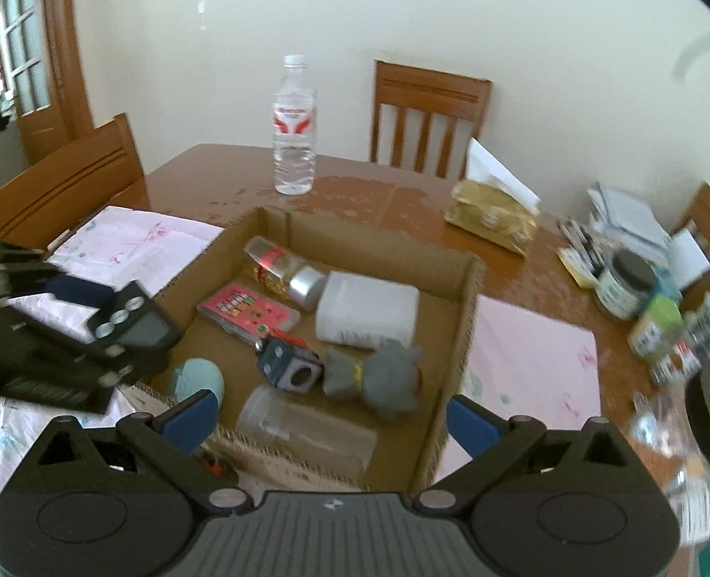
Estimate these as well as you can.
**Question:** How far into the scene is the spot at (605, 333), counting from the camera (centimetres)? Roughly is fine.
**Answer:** 37 cm.

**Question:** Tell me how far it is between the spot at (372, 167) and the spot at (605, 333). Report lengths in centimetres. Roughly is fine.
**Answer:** 48 cm.

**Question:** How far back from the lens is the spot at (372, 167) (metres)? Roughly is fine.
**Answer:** 0.64 m.

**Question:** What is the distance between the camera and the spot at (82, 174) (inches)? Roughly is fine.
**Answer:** 20 in.

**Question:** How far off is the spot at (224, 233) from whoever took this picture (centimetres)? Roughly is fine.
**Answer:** 34 cm.

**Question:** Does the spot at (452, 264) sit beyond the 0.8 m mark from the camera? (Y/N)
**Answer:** N.

